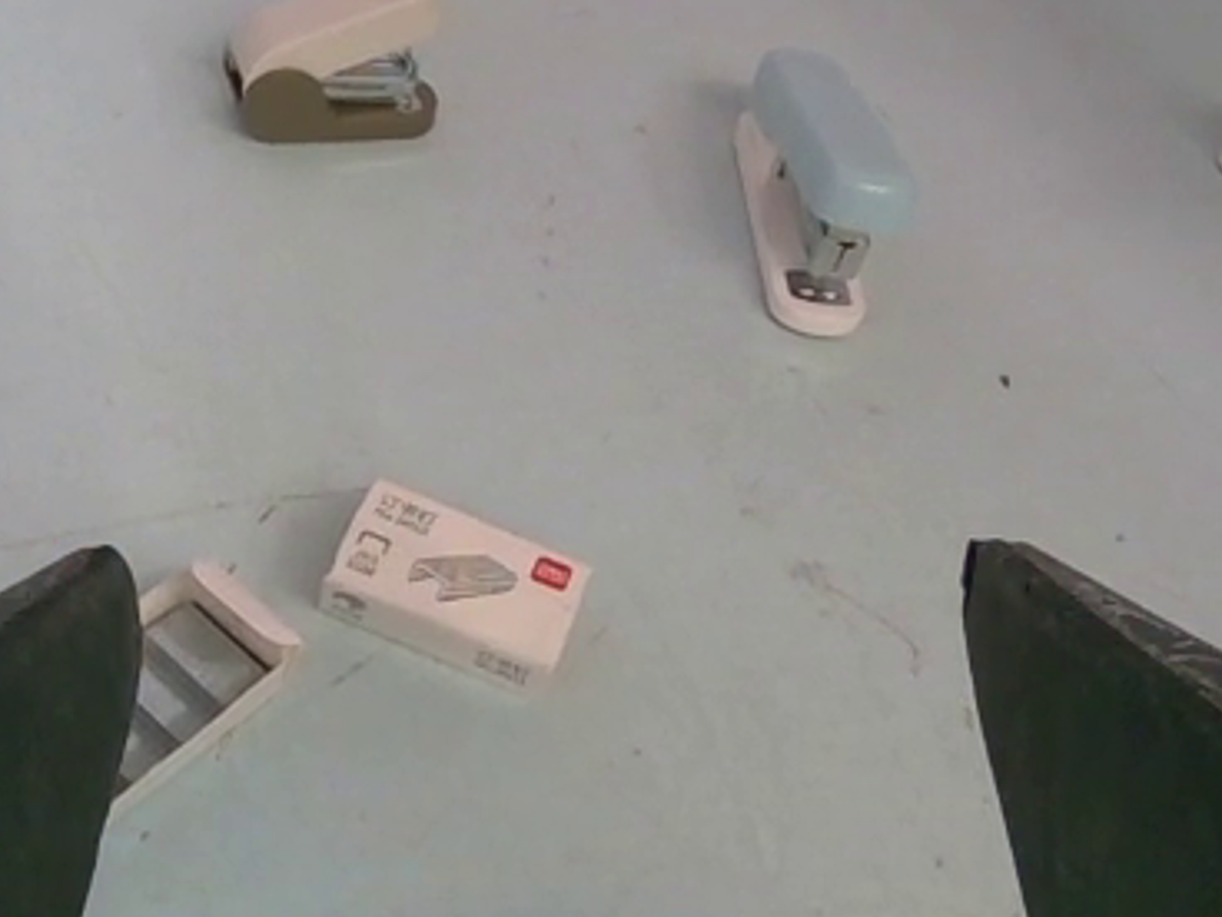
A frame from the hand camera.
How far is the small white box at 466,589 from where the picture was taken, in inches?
12.4in
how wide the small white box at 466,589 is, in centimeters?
3.2cm
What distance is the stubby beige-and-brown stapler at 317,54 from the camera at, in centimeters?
42.5cm
